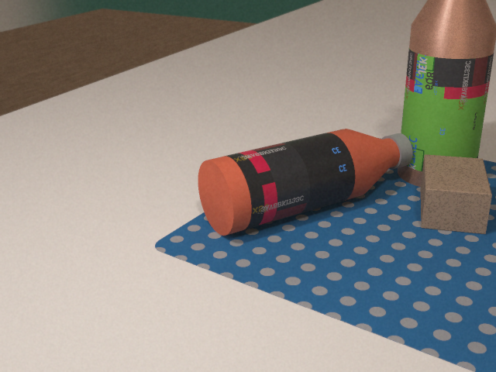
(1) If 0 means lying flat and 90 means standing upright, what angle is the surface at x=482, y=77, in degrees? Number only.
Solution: 90
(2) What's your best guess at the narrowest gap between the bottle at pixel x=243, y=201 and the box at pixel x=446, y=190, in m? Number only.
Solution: 0.012
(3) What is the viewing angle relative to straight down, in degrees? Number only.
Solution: 65
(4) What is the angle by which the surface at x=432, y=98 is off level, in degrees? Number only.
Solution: 90
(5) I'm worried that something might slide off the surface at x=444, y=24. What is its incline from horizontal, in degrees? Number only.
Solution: 61
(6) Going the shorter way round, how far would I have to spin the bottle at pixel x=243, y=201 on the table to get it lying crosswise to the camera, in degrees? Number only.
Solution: 30
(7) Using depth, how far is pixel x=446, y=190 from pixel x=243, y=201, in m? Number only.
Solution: 0.154
